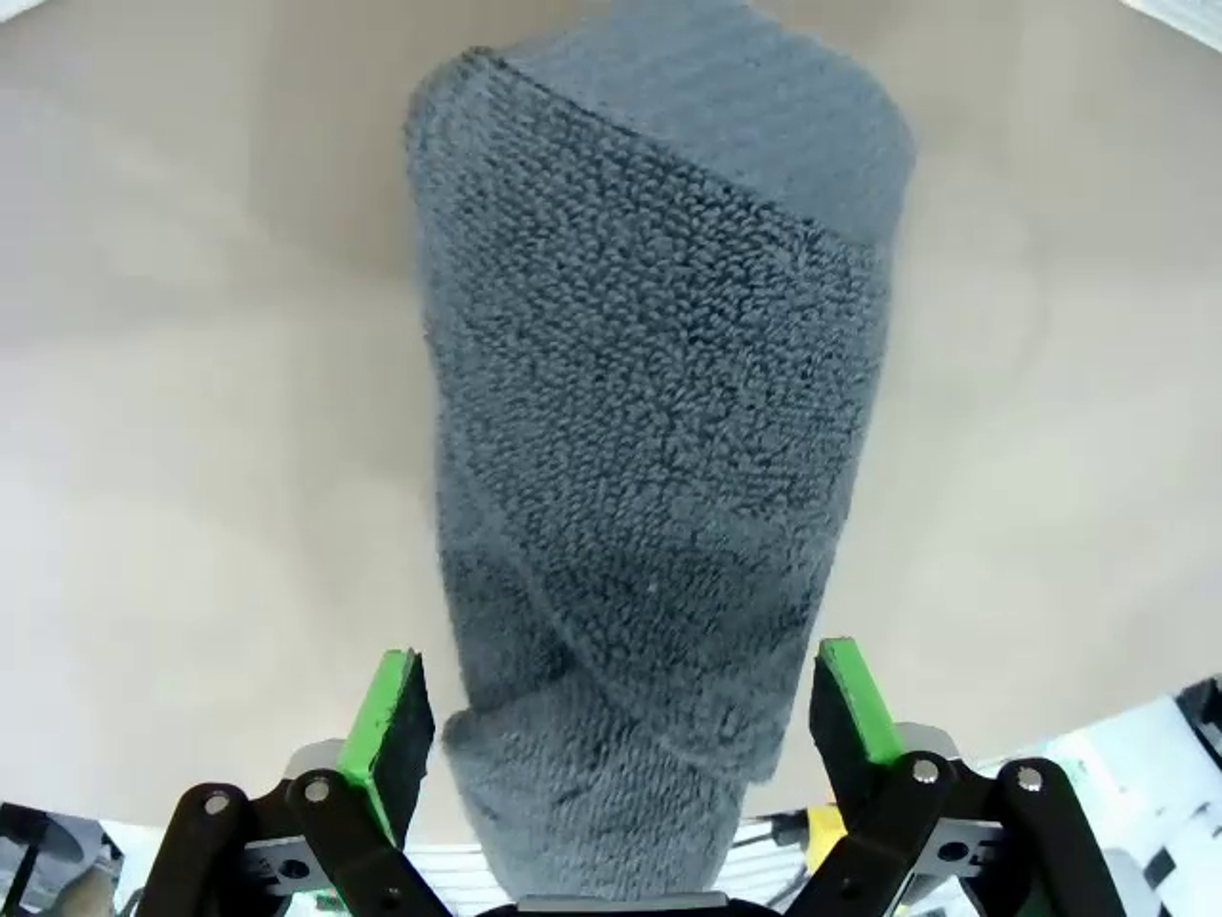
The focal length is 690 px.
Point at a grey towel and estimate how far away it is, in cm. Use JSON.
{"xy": [659, 190], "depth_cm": 8.2}
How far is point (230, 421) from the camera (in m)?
0.155
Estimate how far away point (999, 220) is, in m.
0.153
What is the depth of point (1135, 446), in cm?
19.5
